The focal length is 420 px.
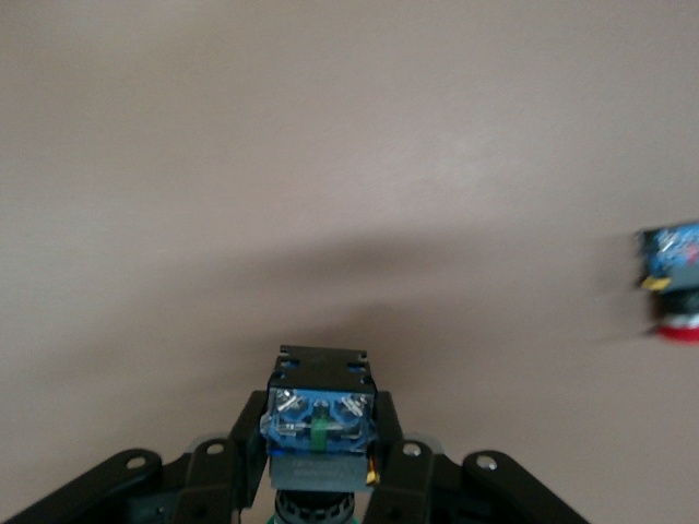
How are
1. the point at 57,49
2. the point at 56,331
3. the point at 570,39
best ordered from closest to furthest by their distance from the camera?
the point at 570,39 < the point at 57,49 < the point at 56,331

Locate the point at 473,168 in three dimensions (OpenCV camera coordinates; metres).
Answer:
(0.086, -0.068, 0.301)

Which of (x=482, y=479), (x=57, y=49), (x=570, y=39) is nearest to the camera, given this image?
(x=482, y=479)

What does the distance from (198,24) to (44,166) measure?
0.549 ft

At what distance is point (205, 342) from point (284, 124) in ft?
0.594

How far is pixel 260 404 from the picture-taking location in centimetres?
14.5

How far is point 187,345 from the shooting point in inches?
13.42

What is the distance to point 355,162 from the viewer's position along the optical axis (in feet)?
1.015

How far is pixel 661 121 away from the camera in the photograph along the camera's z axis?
28.5cm

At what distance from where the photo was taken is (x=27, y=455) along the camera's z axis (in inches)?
14.53

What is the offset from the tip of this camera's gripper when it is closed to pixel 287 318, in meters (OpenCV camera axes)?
(-0.039, -0.017, 0.166)

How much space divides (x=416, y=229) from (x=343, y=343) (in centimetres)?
10.3

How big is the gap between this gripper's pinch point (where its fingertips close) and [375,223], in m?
0.177

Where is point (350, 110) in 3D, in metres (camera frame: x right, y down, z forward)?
(-0.002, -0.111, 0.305)

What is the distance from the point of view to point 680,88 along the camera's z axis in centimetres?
28.1

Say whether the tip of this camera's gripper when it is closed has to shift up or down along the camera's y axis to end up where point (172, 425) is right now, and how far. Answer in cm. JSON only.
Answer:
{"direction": "down", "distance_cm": 7.6}

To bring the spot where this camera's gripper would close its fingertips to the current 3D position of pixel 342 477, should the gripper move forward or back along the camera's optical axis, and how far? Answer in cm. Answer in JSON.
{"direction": "back", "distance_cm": 3.8}

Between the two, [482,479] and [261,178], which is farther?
[261,178]

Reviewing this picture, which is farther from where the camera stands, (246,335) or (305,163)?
(246,335)

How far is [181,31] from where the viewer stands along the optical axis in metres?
0.310

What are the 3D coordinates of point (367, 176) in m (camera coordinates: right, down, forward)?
(0.011, -0.064, 0.310)

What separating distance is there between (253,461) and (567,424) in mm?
275

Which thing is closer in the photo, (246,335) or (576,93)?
(576,93)

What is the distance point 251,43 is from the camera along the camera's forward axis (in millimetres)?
306

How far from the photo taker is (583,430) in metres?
0.317

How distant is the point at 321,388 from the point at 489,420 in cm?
24.3

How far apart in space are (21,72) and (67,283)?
0.550 feet
